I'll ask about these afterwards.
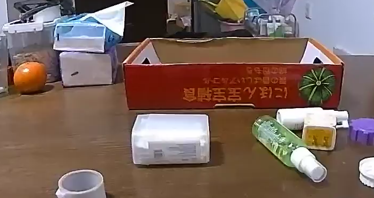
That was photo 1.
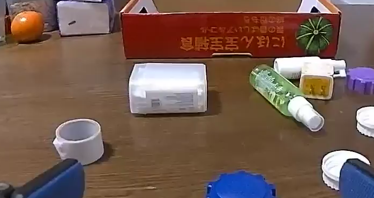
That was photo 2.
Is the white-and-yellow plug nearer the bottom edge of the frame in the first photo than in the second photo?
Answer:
Yes.
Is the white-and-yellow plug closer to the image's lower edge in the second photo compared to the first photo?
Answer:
No.
